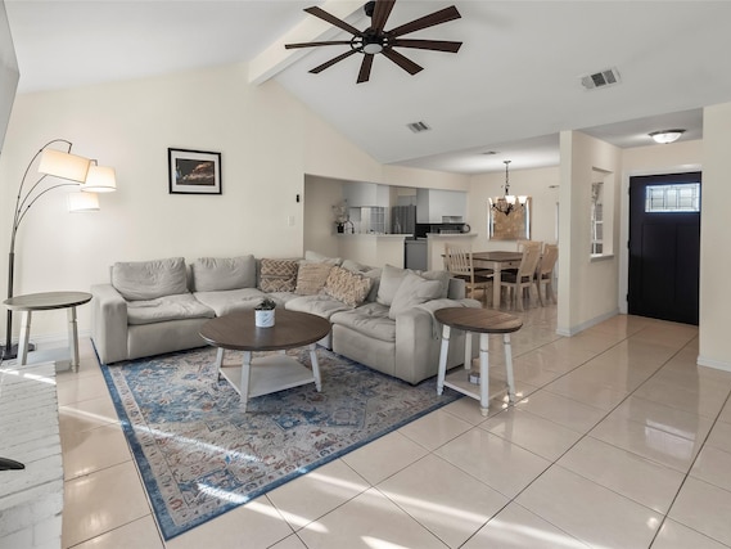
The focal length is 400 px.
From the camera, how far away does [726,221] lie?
356 cm

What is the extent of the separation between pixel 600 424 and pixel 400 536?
1.61 meters

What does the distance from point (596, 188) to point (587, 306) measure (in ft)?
5.84

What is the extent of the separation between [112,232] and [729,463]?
17.0 feet

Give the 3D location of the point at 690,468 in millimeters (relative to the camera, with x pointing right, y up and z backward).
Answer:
(1629, -976, -2095)

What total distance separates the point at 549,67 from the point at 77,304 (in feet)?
14.6

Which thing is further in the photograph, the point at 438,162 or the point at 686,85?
the point at 438,162

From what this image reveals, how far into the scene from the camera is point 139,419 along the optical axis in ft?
7.90

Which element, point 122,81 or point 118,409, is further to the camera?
point 122,81

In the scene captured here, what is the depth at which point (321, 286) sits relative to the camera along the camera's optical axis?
458cm

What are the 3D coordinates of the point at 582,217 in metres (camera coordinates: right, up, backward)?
(2.45, 0.64, -4.66)

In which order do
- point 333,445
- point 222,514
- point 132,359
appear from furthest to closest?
point 132,359
point 333,445
point 222,514

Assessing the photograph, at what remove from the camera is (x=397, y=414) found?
256 centimetres

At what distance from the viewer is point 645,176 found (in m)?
5.36

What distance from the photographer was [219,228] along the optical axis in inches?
193

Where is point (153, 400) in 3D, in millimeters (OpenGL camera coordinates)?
(-1455, -861, -2673)

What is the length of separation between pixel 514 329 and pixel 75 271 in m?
4.17

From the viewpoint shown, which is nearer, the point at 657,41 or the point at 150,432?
the point at 150,432

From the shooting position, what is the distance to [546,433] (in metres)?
2.39

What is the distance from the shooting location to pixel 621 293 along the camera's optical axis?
5680 mm

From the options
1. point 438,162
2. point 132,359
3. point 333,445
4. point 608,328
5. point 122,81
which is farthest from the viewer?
point 438,162

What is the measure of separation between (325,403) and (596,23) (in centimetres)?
335

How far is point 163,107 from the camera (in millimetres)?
4383
